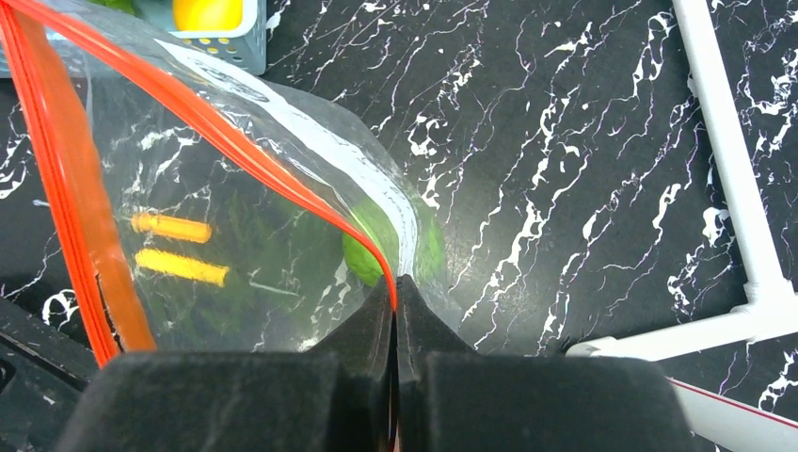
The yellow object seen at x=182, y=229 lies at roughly 0.36 m from the camera.
